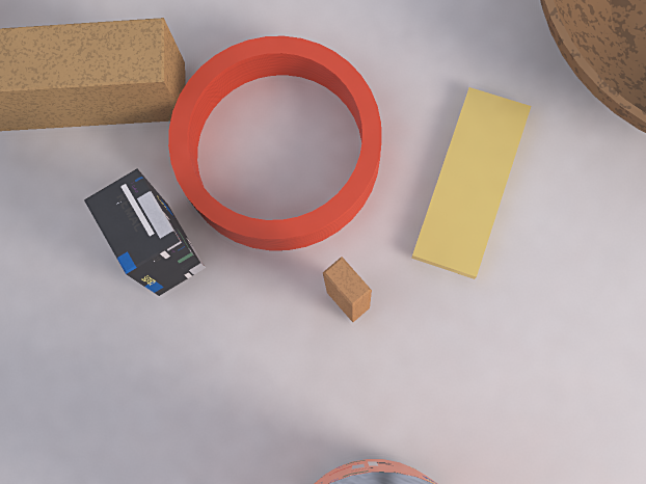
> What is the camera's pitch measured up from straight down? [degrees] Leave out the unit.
13
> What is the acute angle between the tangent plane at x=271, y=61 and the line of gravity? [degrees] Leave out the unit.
0
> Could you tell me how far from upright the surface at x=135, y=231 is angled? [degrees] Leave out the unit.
90
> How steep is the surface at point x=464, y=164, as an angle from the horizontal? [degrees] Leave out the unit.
0
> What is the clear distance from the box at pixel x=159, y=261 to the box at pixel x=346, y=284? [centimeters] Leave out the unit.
6
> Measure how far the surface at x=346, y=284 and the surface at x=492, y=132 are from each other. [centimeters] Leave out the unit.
11
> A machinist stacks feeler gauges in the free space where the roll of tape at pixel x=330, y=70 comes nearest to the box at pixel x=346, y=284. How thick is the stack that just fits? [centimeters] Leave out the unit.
2
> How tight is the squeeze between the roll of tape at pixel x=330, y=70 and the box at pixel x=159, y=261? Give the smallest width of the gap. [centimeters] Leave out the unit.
1
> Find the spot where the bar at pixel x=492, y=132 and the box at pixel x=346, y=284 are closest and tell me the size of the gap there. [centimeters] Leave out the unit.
3
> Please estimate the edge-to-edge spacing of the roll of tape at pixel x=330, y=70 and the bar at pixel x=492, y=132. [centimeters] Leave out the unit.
3
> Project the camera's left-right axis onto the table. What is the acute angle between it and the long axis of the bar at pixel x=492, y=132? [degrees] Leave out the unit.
71
